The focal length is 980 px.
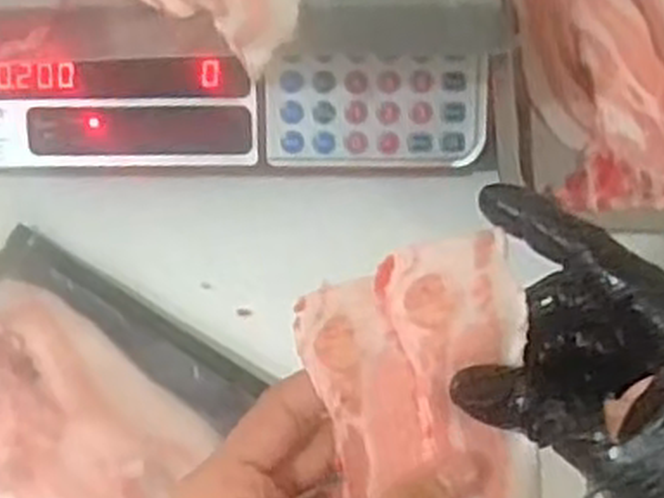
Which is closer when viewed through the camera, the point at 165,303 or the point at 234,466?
the point at 234,466

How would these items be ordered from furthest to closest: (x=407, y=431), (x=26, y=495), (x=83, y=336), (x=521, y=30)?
1. (x=521, y=30)
2. (x=83, y=336)
3. (x=26, y=495)
4. (x=407, y=431)

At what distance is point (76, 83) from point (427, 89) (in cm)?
20.9

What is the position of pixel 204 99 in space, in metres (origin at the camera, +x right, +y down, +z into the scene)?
(-0.076, -0.089, 0.585)

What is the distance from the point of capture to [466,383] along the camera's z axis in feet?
1.182

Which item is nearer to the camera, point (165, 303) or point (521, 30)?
point (165, 303)

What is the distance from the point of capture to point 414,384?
366mm

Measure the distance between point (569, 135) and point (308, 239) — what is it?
0.596 ft

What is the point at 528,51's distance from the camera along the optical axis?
0.655 metres

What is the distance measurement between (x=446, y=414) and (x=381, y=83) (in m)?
0.264

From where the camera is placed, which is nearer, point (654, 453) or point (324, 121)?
point (654, 453)

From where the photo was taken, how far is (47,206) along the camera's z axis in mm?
613

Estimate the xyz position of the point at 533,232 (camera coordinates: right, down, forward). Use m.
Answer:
(0.075, -0.006, 0.367)

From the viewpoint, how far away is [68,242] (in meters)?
0.606

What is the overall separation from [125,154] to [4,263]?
100 millimetres

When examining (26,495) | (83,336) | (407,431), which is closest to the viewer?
(407,431)

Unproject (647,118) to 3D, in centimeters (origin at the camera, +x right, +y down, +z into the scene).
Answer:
(19.0, -7.9, 59.8)

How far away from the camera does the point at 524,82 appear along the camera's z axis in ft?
2.145

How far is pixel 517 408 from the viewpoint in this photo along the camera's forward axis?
35.5 cm

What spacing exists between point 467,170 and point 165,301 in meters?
0.200

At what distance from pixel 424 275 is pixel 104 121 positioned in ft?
0.962

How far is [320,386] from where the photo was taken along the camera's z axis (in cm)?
35.7

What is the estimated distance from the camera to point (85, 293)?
59.2cm
